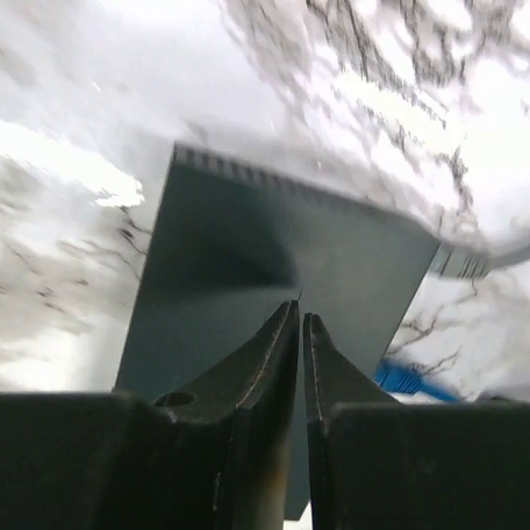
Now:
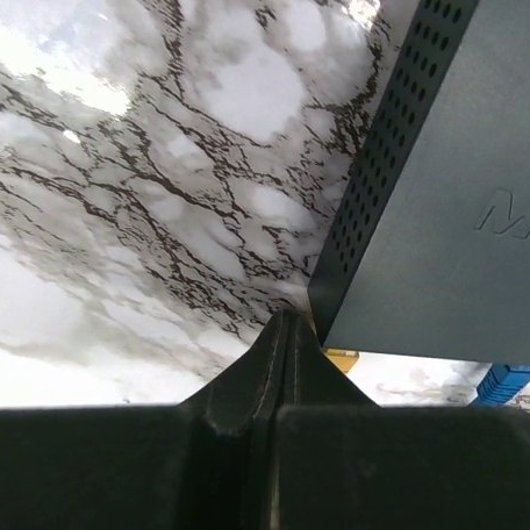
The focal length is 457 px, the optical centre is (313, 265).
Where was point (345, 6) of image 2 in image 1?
out of view
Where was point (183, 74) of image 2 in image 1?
out of view
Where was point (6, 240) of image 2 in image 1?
[242, 34]
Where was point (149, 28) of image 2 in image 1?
out of view
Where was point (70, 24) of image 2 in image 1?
out of view
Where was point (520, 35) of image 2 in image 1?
out of view
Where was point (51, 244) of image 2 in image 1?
[274, 40]
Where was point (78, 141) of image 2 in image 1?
out of view
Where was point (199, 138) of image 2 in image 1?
out of view
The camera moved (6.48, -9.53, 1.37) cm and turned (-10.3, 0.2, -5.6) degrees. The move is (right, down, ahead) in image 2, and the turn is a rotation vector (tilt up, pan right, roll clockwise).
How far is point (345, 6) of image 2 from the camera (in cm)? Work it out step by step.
Match in image 1: out of view, so can't triangulate
Depth by eye ≈ 9.7 cm
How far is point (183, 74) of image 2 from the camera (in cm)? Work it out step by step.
Match in image 1: out of view, so can't triangulate
Depth by eye ≈ 10.0 cm
